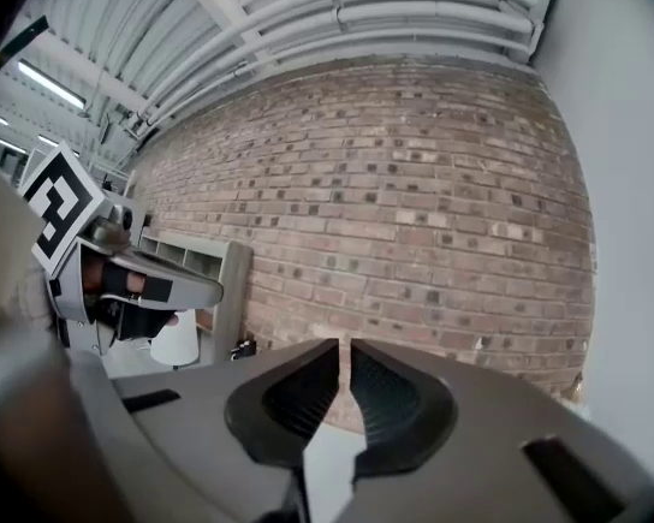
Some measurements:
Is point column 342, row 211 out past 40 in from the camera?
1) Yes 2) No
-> 2)
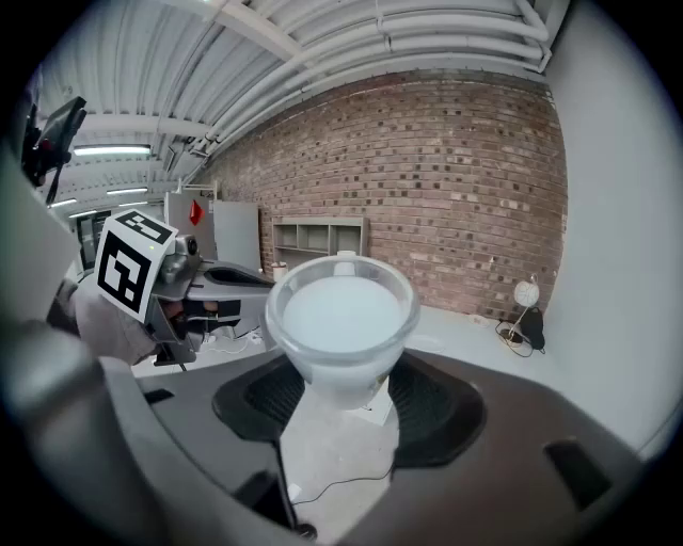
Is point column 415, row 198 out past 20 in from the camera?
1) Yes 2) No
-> 1)
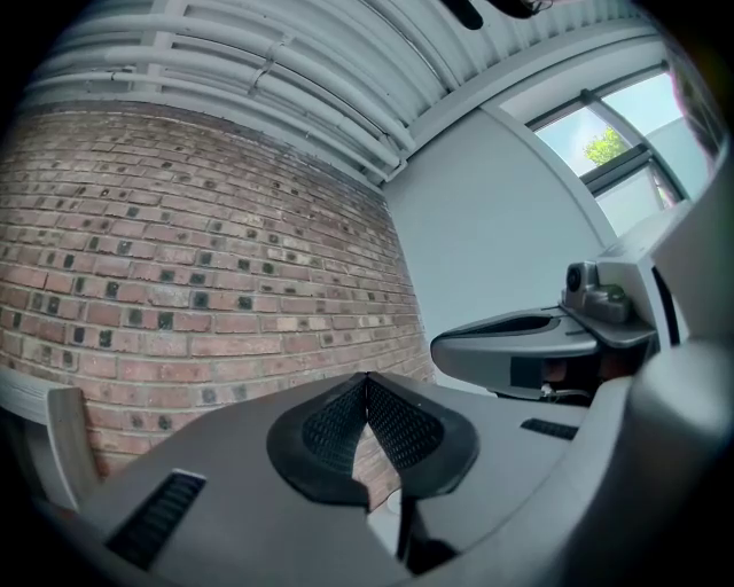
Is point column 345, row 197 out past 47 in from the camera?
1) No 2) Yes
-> 1)
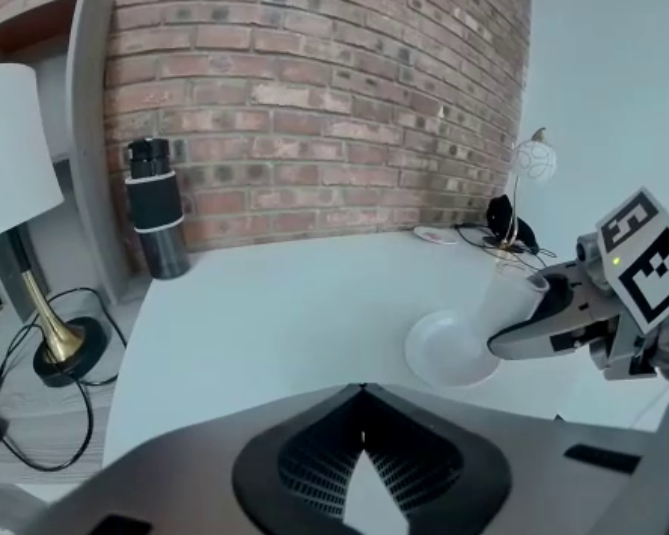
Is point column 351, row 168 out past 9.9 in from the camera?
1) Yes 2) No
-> 1)
